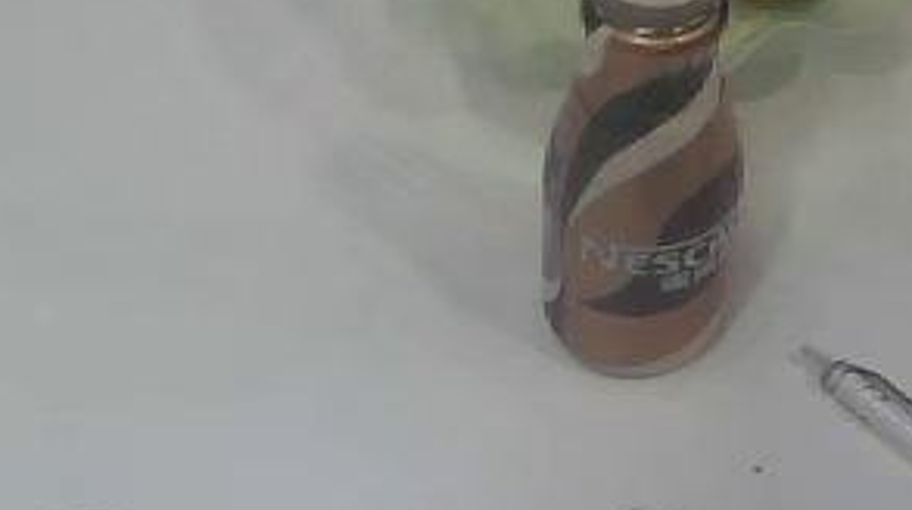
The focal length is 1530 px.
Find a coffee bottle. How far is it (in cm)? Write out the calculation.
Pixel: (639, 191)
Edge pixels: (556, 124), (734, 130)
Size in pixels = √((734 - 556)² + (130 - 124)²) = 178 px
Real size ≈ 4.7 cm
Distance = focal length × real size / size in pixels = 1530 × 4.7 / 178 = 40.4 cm
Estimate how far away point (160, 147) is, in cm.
56.5
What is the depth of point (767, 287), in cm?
49.6
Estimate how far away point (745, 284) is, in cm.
49.7
